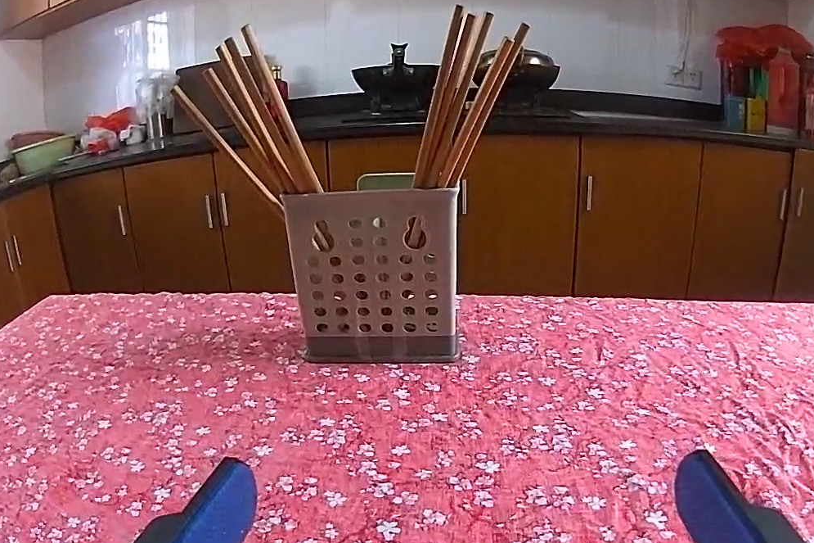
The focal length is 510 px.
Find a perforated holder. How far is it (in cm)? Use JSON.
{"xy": [370, 256], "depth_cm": 38.0}
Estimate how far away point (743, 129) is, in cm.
169.0
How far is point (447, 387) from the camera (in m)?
0.385
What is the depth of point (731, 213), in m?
1.547
